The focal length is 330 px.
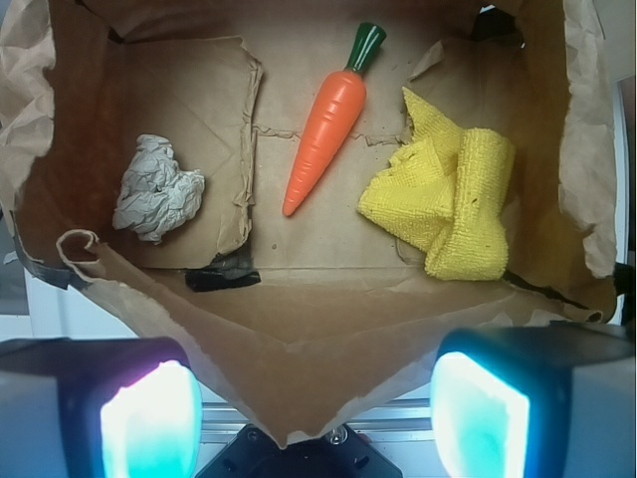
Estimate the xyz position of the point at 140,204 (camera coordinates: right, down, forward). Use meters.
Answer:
(-0.097, -0.023, 0.194)

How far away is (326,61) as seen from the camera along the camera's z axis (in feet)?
0.67

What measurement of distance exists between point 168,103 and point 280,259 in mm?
122

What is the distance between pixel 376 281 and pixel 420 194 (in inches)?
2.41

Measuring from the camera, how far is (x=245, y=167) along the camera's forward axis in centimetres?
20.7

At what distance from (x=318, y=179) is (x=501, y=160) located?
0.343ft

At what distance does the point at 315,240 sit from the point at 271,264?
32mm

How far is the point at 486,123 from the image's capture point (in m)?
0.20

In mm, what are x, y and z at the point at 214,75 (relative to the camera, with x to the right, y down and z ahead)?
(-55, -106, 203)

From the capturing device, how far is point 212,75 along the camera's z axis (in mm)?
203

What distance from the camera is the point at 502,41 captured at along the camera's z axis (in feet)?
0.61

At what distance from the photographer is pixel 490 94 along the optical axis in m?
0.20

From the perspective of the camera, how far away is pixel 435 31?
200mm

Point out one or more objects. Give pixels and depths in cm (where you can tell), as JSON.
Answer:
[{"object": "carrot", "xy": [325, 139]}, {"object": "crumpled grey paper ball", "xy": [157, 188], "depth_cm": 19.7}, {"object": "yellow cloth", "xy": [448, 199]}]

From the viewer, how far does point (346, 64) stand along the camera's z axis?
0.20 m
